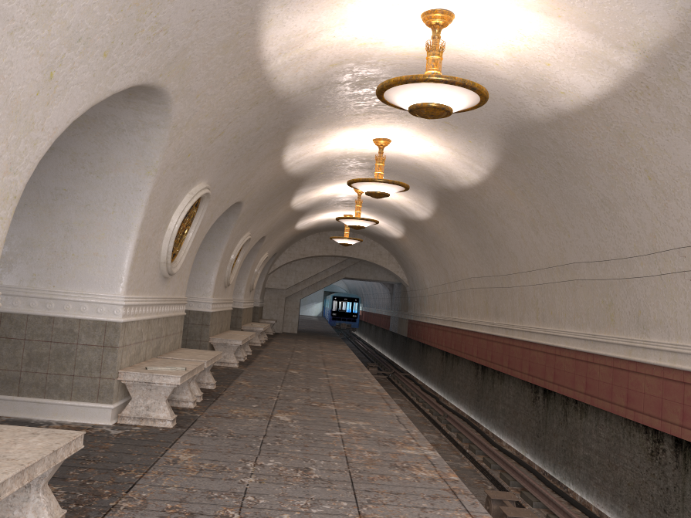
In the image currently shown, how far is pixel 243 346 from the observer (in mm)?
14359

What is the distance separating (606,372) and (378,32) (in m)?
5.16

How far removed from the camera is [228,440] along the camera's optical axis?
20.6 feet

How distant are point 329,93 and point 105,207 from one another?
3.10 metres

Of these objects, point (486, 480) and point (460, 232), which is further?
point (460, 232)

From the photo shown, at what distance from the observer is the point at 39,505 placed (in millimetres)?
3534

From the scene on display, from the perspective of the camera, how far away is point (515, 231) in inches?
452

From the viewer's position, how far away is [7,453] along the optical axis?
10.4 feet

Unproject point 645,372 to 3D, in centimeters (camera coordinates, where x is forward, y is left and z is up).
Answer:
(775, -334, -127)

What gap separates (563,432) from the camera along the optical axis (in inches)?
402

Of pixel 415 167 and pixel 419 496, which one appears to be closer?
pixel 419 496

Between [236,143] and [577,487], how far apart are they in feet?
21.4

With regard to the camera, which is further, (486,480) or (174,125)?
(486,480)

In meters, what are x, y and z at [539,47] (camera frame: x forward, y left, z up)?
(6.38, -1.80, 1.97)

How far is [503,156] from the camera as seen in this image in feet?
31.4

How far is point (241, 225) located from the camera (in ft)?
41.9

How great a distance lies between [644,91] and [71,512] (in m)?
5.51

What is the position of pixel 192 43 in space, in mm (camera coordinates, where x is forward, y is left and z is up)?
(4975, 1123, 1582)

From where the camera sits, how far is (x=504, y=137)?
8956 mm

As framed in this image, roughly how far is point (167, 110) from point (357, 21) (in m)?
1.92

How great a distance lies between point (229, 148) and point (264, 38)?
2.45 meters

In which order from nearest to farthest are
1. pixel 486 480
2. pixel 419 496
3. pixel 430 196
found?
pixel 419 496, pixel 486 480, pixel 430 196

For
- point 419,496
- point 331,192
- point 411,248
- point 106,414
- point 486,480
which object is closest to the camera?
point 419,496
